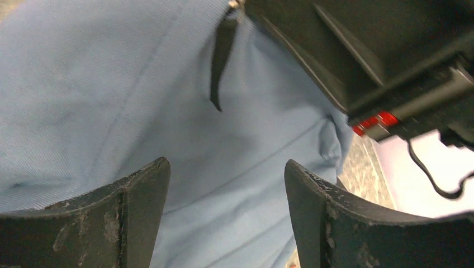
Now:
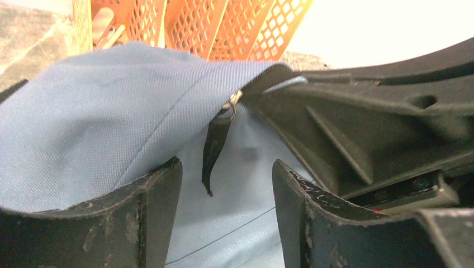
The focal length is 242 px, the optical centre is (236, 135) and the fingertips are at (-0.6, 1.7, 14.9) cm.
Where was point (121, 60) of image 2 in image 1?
out of view
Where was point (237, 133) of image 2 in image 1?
[242, 58]
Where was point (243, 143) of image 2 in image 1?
[249, 70]
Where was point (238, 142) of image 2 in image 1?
[244, 69]
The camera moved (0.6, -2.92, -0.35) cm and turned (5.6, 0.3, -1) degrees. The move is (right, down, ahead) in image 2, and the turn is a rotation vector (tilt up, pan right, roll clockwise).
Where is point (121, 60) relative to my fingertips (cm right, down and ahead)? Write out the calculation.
Same point in image 1: out of view, so can't triangulate
Estimated depth ≈ 13.0 cm
Right of the camera = (x - centre x) × depth / focal length = (121 - 236) × 13.0 / 242 = -6.2 cm
Down from the camera = (y - centre y) × depth / focal length = (60 - 135) × 13.0 / 242 = -4.0 cm
From the fingertips = (right, down, depth) - fingertips = (-6.2, -4.0, 13.0) - (-0.6, 1.7, 14.9) = (-5.6, -5.7, -1.9) cm
Between the fingers? no
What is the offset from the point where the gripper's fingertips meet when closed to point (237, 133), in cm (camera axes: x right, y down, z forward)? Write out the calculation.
Same point in image 1: (242, 58)
Lens distortion: small
Corrected for the turn = (242, 58) rotated by (-5.6, -0.3, 1) degrees = (242, 83)
Shift in y = 83 - 133 = -50 px
Pixels from centre = 83 - 135 = -52 px
Depth = (focal length × move down - pixels from centre × move ahead) / shift = (242 × (-2.92) - (-52) × (-0.35)) / (-50) = (-706.64 - 18.2) / (-50) = -724.84 / (-50) = 14.5 cm
Right of the camera = (x - centre x) × depth / focal length = (237 - 236) × 14.5 / 242 = 0.1 cm
Down from the camera = (y - centre y) × depth / focal length = (133 - 135) × 14.5 / 242 = -0.1 cm
From the fingertips = (right, down, depth) - fingertips = (0.1, -0.1, 14.5) - (-0.6, 1.7, 14.9) = (0.7, -1.8, -0.4) cm
Between the fingers? maybe
